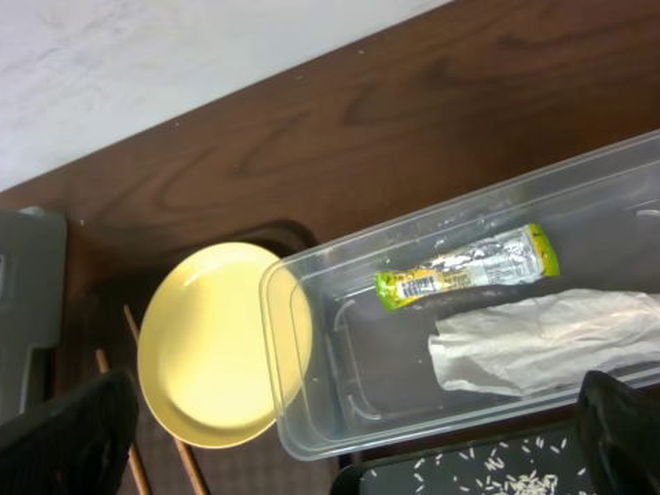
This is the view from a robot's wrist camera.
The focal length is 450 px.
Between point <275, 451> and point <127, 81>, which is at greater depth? Point <127, 81>
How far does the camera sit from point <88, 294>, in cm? 52.1 cm
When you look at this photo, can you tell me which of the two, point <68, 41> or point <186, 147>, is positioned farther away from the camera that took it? Point <186, 147>
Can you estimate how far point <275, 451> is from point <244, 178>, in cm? 27.3 cm
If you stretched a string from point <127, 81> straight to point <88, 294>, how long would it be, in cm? 24.2 cm
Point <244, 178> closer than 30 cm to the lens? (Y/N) N
